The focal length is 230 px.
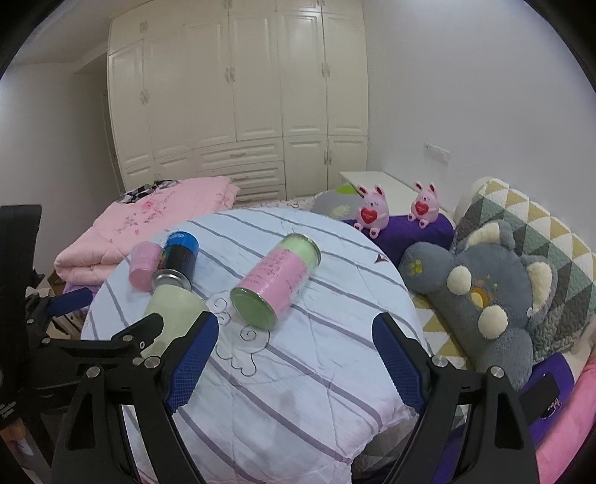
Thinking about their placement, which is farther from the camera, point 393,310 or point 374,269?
point 374,269

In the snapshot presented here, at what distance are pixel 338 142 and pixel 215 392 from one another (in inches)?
83.94

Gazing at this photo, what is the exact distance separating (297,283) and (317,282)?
6.7 centimetres

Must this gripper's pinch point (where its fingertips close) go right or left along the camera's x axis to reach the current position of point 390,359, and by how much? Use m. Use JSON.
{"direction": "right", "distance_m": 0.043}

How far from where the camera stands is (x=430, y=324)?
2.063 ft

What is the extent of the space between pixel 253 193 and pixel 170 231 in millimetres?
1641

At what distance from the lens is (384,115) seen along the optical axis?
59.37 inches

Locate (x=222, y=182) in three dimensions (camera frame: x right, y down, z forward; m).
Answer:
(-0.485, -0.501, 1.471)

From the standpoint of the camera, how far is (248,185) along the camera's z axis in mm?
2022

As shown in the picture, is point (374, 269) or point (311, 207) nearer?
point (374, 269)

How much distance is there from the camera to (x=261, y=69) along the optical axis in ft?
4.717

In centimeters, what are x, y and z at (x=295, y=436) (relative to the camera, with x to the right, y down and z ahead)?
(0.2, 16.9, 16.5)

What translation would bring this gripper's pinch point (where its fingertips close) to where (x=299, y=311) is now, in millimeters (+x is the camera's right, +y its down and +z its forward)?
(7, 38, 170)

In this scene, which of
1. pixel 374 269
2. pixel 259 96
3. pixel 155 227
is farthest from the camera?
pixel 259 96

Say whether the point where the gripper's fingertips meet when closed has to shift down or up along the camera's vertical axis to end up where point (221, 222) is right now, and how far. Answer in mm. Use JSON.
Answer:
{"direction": "up", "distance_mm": 115}

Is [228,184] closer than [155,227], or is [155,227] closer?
[155,227]

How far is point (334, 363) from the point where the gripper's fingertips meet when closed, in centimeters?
13.9

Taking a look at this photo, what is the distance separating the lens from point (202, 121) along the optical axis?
162.1cm

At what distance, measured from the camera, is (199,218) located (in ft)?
1.823

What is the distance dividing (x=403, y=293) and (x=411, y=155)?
4.637 feet

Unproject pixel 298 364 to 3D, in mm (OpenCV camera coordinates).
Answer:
(5, 120, 234)

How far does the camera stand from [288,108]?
168.0 centimetres

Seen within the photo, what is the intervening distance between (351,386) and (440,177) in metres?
1.329

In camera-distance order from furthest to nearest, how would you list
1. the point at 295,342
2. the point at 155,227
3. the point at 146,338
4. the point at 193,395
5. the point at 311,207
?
the point at 311,207
the point at 155,227
the point at 295,342
the point at 193,395
the point at 146,338

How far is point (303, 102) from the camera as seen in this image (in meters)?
1.663

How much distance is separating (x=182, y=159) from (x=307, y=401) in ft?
6.975

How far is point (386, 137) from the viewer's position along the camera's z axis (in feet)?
5.212
